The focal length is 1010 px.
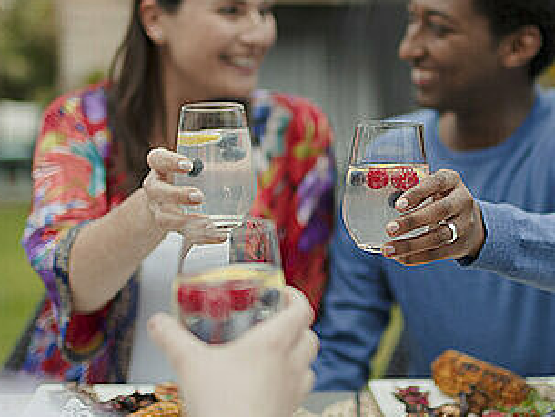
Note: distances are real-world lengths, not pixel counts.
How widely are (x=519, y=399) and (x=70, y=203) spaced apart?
89 centimetres

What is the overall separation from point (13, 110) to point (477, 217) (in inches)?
391

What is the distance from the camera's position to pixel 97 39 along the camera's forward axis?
10717 millimetres

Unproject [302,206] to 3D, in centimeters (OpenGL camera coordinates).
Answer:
(6, 0, -217)

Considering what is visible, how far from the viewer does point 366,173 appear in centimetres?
122

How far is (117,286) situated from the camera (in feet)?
5.79

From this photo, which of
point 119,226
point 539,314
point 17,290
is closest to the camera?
point 119,226

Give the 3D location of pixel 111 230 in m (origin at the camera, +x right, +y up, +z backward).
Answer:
(-0.26, -0.03, -1.63)

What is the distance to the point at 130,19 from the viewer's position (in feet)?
7.16

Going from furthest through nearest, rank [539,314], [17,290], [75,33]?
[75,33]
[17,290]
[539,314]

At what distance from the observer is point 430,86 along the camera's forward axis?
2.02 meters

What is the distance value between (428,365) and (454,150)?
0.46 metres

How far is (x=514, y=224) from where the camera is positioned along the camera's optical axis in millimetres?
1423

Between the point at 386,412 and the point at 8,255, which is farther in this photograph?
the point at 8,255

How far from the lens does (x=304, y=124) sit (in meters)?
2.24

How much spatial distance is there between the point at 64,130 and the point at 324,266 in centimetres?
62

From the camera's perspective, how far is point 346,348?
207 cm

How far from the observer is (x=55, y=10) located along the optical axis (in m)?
10.7

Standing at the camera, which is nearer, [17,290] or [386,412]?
[386,412]

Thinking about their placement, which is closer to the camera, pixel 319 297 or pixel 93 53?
pixel 319 297

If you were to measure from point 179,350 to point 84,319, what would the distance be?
1219 millimetres

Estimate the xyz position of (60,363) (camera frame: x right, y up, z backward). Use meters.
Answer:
(-0.41, -0.29, -1.96)

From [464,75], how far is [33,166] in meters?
0.88
